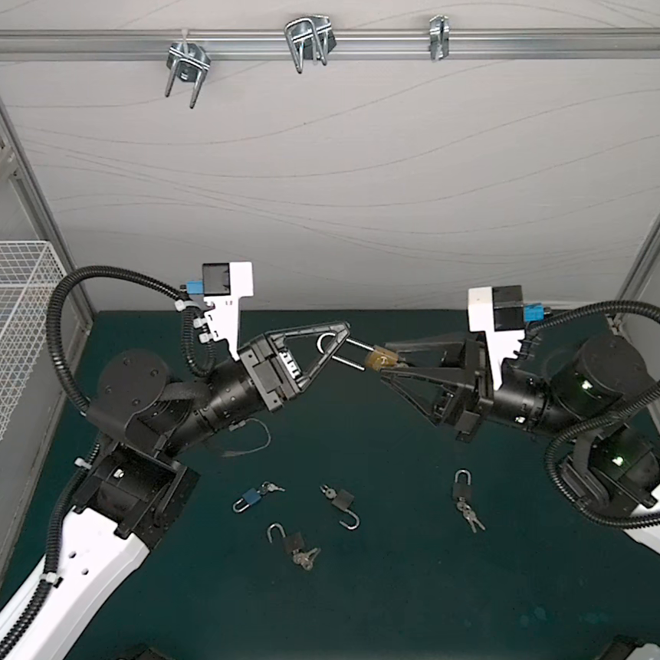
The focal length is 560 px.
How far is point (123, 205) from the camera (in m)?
1.056
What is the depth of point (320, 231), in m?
1.105
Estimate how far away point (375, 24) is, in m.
0.820
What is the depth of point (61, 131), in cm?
94.4
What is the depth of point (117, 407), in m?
0.436
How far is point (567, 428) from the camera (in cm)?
52.9
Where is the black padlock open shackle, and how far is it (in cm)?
(343, 499), 95.1 cm
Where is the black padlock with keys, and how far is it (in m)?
(295, 543), 0.903 m
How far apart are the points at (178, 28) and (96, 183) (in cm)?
34.3
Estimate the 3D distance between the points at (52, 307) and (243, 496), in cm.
59.0
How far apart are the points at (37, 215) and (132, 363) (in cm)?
75.9
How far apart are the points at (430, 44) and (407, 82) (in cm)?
9.1
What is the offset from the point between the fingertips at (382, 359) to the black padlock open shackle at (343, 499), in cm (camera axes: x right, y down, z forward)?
-3.2, 23.4, 39.6
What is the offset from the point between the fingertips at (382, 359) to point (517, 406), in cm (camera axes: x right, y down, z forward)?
12.5, 4.5, -2.6
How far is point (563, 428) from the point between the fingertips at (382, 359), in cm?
18.2
